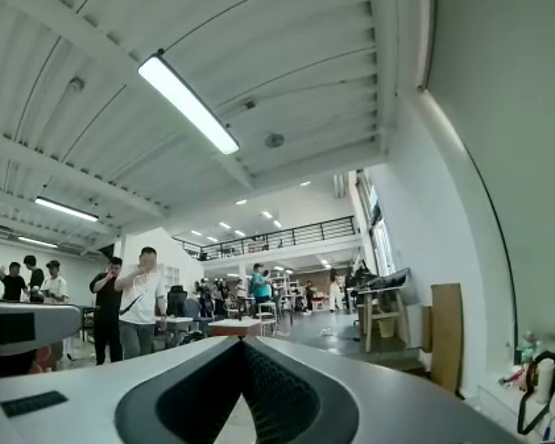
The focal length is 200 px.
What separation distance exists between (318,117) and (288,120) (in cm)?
33.1

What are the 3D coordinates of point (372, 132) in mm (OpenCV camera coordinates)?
(1174, -1093, 2306)

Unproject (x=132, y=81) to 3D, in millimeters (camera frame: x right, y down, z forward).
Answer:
(-1127, -1208, 1202)

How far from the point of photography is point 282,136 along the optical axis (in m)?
1.812

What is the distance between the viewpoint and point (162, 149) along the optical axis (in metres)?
2.056

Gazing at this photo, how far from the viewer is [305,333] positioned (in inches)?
133.69

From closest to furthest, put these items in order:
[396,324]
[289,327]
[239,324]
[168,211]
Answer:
[239,324] → [396,324] → [168,211] → [289,327]

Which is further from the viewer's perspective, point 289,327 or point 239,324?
point 289,327

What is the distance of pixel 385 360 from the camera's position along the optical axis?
1853 mm

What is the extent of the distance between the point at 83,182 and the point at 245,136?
2.265m

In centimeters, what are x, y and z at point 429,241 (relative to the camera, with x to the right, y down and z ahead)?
(150.0, 16.4, 177.5)

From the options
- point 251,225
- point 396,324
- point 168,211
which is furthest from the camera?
point 251,225

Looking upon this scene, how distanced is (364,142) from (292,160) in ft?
3.250

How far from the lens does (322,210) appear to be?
5313mm

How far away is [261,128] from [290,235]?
3.536 metres

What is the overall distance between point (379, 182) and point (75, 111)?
4.131 meters

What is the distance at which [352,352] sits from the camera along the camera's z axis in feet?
7.255

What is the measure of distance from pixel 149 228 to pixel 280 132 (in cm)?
301.9

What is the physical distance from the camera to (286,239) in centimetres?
531.9

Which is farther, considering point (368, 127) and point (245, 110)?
point (368, 127)

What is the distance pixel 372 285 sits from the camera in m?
2.302

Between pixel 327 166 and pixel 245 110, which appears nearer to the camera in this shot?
pixel 245 110

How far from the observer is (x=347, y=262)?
17.641ft
